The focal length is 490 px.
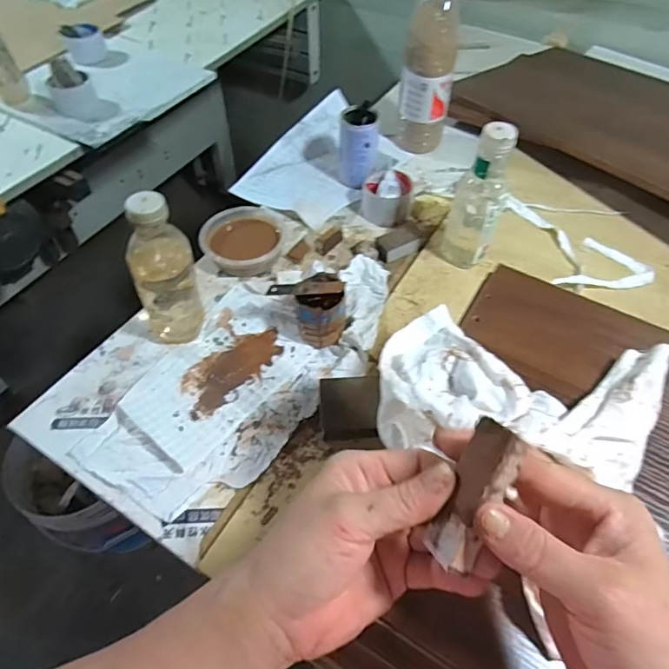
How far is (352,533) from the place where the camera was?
230 millimetres

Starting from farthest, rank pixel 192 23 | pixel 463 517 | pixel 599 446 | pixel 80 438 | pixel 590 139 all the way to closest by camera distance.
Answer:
pixel 192 23, pixel 590 139, pixel 80 438, pixel 599 446, pixel 463 517

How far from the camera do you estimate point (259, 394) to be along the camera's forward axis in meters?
0.614

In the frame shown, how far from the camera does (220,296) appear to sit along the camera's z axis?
72.3 cm

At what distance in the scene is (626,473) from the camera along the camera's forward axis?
0.331m

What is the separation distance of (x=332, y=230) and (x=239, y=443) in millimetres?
370

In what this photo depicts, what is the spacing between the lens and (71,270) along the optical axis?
1.719 m

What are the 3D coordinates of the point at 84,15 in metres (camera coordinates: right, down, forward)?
(-0.670, -0.856, 1.320)

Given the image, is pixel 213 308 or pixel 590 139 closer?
pixel 213 308

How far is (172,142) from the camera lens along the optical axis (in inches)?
66.46

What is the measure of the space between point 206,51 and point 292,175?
1.757ft

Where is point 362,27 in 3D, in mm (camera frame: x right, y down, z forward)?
(86, -932, 1494)

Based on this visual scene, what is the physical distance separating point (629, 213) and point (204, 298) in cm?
70.8

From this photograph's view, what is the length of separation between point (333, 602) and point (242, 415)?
1.236ft

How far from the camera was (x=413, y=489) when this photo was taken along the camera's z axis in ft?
0.786

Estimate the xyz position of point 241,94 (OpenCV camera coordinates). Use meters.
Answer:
(-0.345, -0.888, 1.822)

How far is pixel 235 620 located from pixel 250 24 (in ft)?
4.601

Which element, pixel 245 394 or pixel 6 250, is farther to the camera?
pixel 6 250

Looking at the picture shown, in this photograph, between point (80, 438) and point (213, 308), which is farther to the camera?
point (213, 308)

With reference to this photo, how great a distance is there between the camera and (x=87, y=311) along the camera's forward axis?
1.783m

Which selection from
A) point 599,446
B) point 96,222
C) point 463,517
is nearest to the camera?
point 463,517

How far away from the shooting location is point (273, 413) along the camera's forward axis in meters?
0.600

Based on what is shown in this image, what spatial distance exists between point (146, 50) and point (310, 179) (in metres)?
0.629
